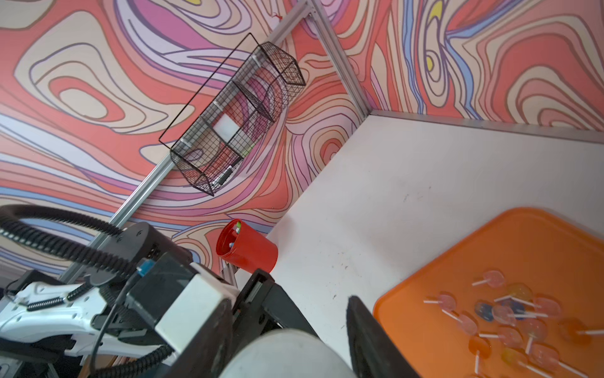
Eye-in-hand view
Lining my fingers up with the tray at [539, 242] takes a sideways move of 361 mm right.
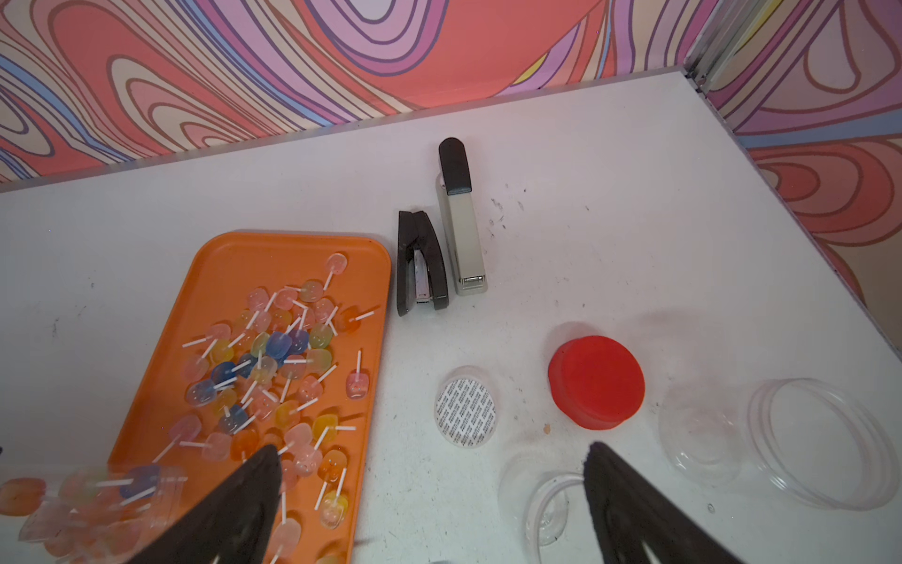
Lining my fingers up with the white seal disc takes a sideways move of 25 mm right.
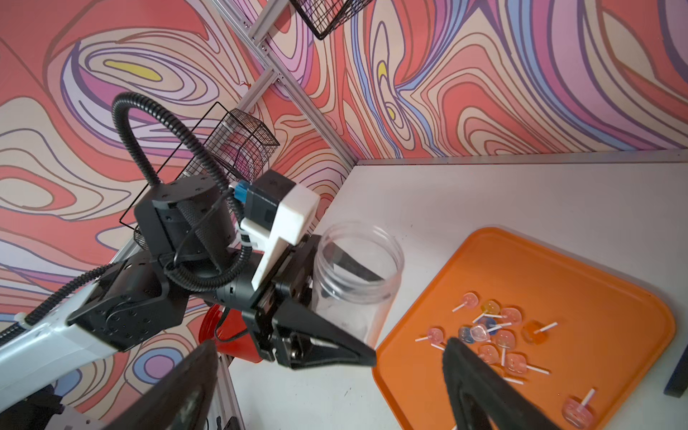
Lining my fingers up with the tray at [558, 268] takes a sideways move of 307 mm right.
